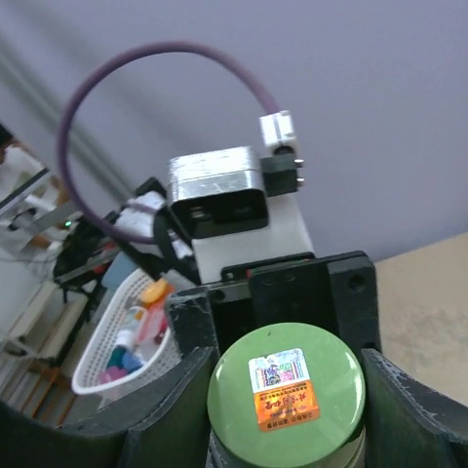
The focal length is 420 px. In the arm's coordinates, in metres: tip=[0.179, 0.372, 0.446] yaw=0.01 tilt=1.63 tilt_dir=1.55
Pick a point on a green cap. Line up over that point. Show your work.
Green cap: at (285, 399)
Where the gripper would land: below the picture
Offset right in the picture: about 0.005 m
Offset up in the picture: about -0.029 m (measured in the arm's xy plane; from this camera angle, the point appears above the landing spot)
Picture right, in the arm's axes = (cos(yaw), sin(yaw)) = (cos(0.01), sin(0.01)) = (1.000, 0.010)
Picture up, in the arm's axes = (-sin(yaw), cos(yaw)) = (-0.010, 1.000)
Move = offset right * picture right + offset up * picture up = 0.005 * (1.000, 0.010) + (-0.029) * (-0.010, 1.000) = (0.005, -0.029) m
Goal = tip + move = (0.179, 0.372) + (0.005, -0.029) = (0.184, 0.343) m
Distance to move = sqrt(0.005^2 + (-0.029)^2) = 0.029 m
Lined up to begin with (within 0.02 m)? 0.029 >= 0.02, so no
